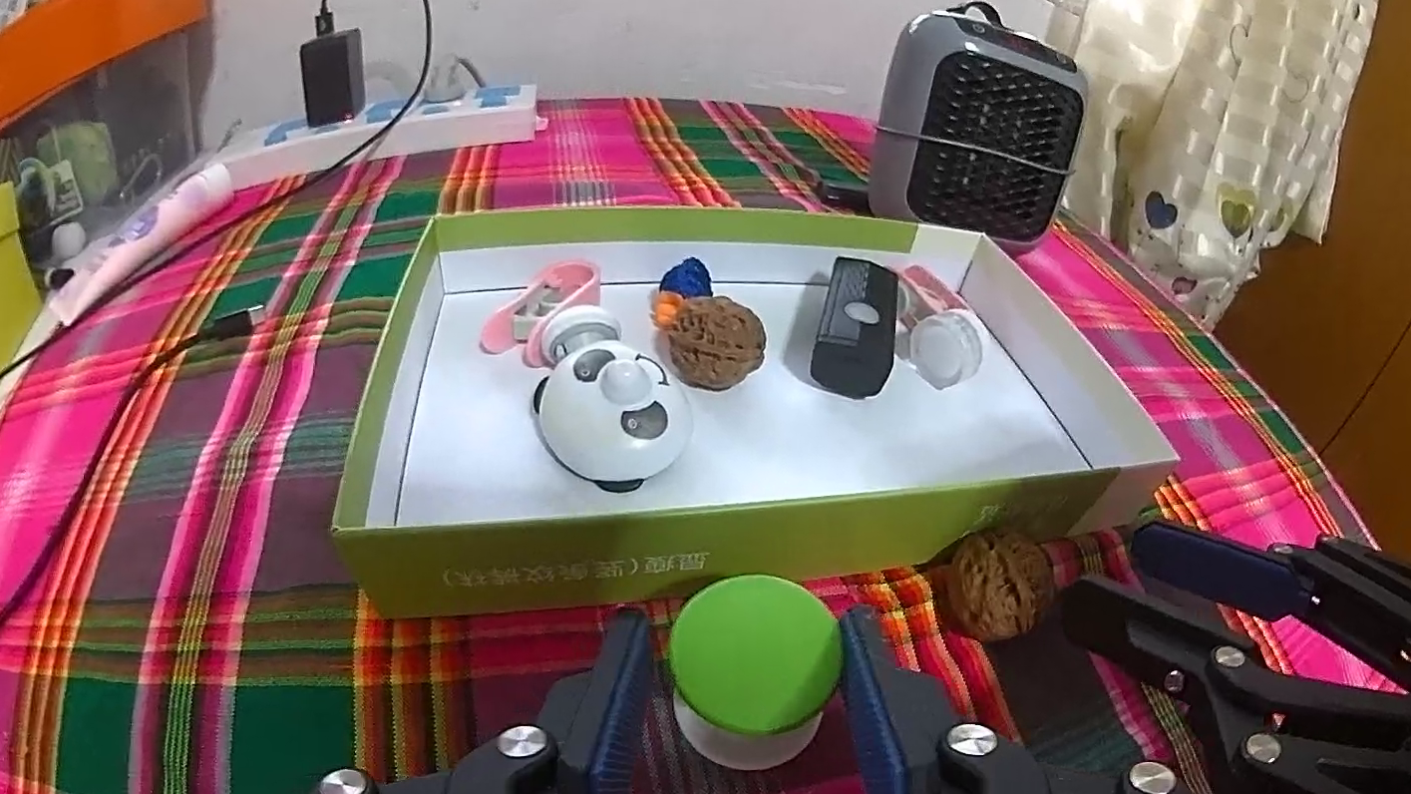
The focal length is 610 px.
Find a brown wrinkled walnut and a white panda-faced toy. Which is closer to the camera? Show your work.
Brown wrinkled walnut: pixel (713, 339), depth: about 18.7 cm
White panda-faced toy: pixel (613, 412), depth: about 16.3 cm
Depths: 16.3 < 18.7
Closer: white panda-faced toy
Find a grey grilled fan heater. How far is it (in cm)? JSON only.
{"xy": [979, 128], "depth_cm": 26.4}
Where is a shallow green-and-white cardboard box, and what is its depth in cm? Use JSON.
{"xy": [453, 479], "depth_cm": 16.0}
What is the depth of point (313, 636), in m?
0.121
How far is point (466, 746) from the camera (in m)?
0.114
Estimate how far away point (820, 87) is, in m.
0.546
